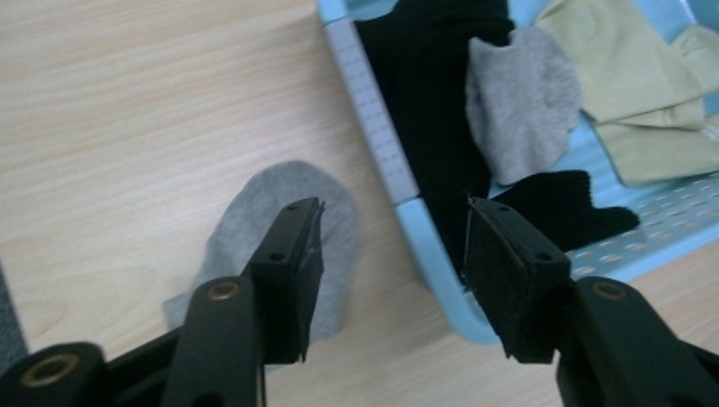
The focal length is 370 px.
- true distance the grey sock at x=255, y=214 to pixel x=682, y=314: 30 cm
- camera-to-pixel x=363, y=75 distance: 15 cm
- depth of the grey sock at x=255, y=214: 20 cm
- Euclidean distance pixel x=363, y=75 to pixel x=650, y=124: 22 cm
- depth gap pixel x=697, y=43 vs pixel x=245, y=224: 6 cm
